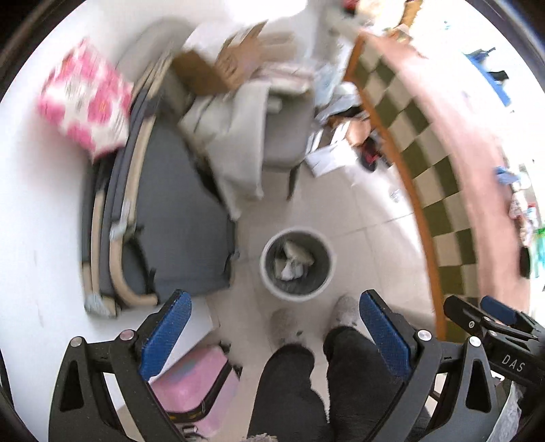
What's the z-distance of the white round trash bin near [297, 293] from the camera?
Looks like 68.2 centimetres.
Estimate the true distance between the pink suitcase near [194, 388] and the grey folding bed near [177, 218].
My estimate is 49.7 centimetres.
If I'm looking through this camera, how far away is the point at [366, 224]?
Approximately 95.7 centimetres.
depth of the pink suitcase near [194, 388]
The depth is 45.8 centimetres.
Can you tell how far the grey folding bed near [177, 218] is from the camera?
That's 43.5 centimetres.
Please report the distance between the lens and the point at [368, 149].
Somewhere near 100.2 centimetres.
